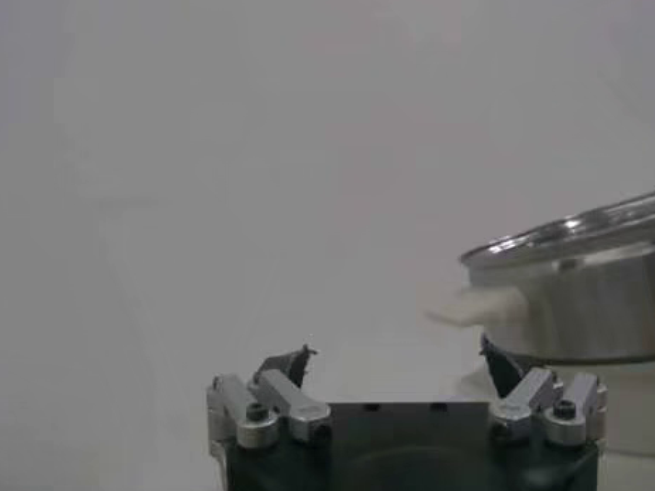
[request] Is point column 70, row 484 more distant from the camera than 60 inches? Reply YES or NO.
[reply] NO
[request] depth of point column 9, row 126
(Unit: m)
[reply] 0.615 metres
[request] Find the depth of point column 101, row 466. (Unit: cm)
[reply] 61.8 centimetres
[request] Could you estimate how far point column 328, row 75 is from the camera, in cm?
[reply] 66.5 centimetres
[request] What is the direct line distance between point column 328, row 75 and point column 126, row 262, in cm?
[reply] 37.2 centimetres
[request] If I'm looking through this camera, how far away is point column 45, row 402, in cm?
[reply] 61.4 centimetres
